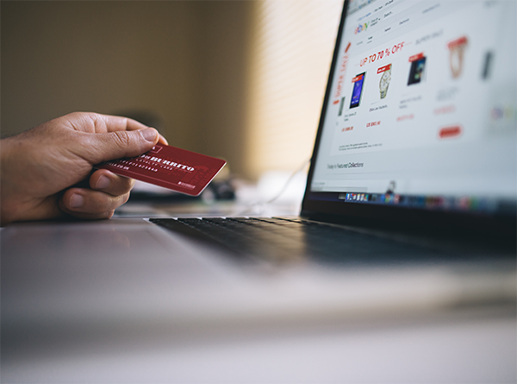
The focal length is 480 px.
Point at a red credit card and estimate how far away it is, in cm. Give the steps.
Position in the image: (169, 168)
Opposite edges: (96, 165), (217, 172)
Size in the image = sqrt((217 - 96)^2 + (172 - 165)^2) = 121 px
Real size: about 7.0 cm
Depth = focal length * real size / size in the image = 480 * 7.0 / 121 = 27.8 cm
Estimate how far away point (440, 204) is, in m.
0.201
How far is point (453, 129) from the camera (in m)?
0.202
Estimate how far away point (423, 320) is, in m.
0.136
